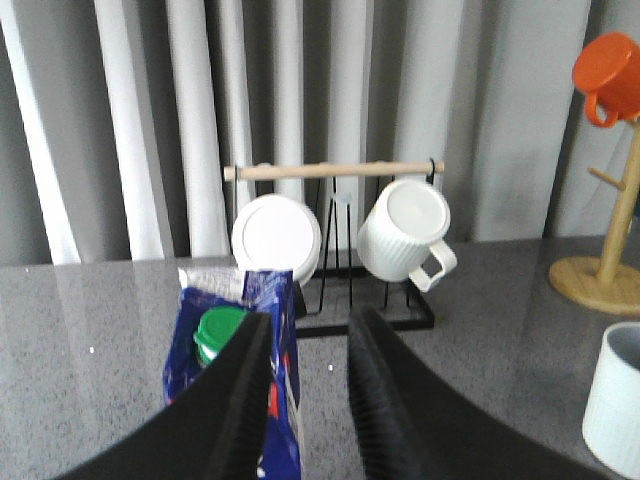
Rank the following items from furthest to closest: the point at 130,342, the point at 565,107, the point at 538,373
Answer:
the point at 565,107 > the point at 130,342 > the point at 538,373

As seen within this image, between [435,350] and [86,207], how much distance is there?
502 mm

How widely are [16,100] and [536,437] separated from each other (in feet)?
2.352

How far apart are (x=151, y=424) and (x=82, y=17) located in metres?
0.680

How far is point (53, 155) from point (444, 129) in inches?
20.46

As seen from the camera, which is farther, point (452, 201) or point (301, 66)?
point (452, 201)

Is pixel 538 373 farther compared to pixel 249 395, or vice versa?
pixel 538 373

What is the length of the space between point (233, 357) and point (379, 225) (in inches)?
16.76

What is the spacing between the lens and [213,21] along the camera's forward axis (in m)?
0.617

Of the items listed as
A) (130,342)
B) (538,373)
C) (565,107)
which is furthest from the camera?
(565,107)

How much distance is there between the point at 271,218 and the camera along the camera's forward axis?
18.82 inches

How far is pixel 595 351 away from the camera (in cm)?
53.7

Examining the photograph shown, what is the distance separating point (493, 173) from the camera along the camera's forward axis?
0.755 metres

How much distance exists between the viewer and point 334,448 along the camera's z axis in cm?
41.5

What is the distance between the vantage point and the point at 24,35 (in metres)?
0.575

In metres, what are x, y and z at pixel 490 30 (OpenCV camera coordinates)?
(0.237, -0.260, 0.687)

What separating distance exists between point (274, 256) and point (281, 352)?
233mm

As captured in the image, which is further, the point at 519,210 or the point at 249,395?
the point at 519,210

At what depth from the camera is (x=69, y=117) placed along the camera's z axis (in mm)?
641

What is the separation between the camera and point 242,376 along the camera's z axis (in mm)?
84

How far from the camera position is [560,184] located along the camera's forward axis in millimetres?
781

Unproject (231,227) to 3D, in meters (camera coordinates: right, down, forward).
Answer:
(-0.132, 0.014, 0.727)

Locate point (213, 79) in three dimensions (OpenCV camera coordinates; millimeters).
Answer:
(-140, -182, 647)
